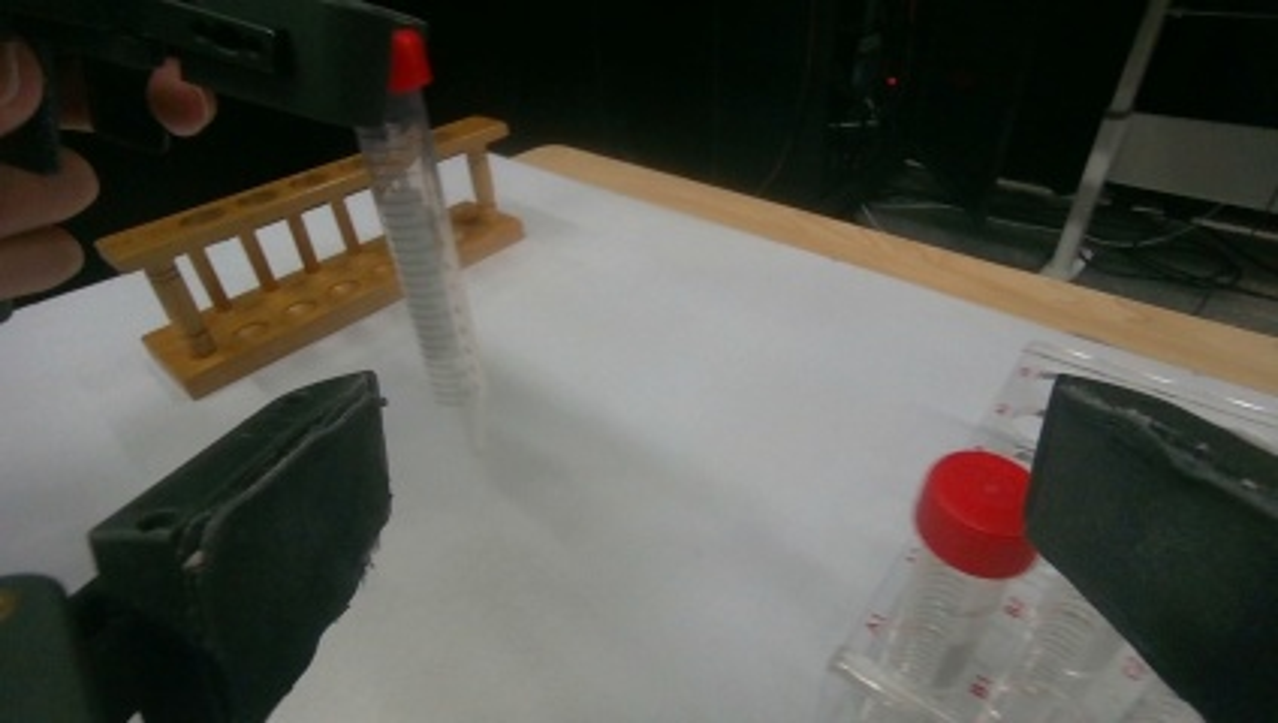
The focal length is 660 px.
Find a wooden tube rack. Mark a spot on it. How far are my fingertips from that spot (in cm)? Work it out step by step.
Where the fingertips would meet: at (689, 398), depth ≈ 11.2 cm
Wooden tube rack: at (224, 338), depth ≈ 37.3 cm
Forward = object depth - fingertip depth = 37.3 - 11.2 = 26.1 cm
Right of the fingertips ≈ -24.6 cm
Down from the fingertips ≈ -1.9 cm
Straight-line distance = √(forward² + right² + down²) = √(26.1² + (-24.6)² + (-1.9)²) = 35.9 cm
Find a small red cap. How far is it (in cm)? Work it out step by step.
Position in the image: (969, 513)
Opposite edges: (976, 453), (976, 573)
Size in pixels = 573 - 453 = 120 px
True size ≈ 2.1 cm
Distance = focal length · true size / size in pixels = 660 · 2.1 / 120 = 11.6 cm
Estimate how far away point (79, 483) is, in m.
0.30
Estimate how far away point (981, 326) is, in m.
0.37
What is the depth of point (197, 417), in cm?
34.0
